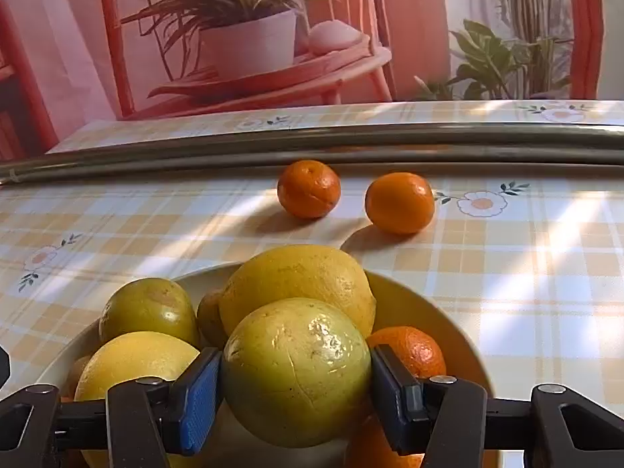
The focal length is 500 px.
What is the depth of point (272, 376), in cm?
12.0
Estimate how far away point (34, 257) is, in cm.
35.7
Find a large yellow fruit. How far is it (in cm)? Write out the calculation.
Location: (317, 272)
Edges: (224, 288), (371, 291)
Size in pixels = √((371 - 224)² + (291 - 288)²) = 147 px
Real size ≈ 6.1 cm
Depth = focal length × real size / size in pixels = 500 × 6.1 / 147 = 20.7 cm
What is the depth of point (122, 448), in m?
0.07
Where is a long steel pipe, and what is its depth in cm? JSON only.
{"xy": [380, 142], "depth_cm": 34.4}
